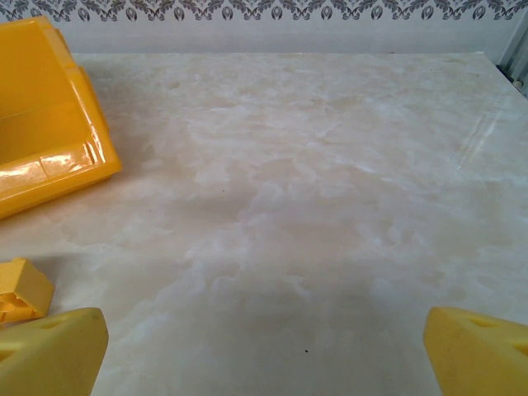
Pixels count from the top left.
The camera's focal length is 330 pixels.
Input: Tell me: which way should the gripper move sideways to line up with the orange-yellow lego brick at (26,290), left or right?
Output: left
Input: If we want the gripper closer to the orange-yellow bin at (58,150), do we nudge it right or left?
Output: left
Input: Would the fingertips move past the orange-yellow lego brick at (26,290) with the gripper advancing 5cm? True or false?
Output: false
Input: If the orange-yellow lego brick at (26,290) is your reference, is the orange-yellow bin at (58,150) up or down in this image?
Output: up
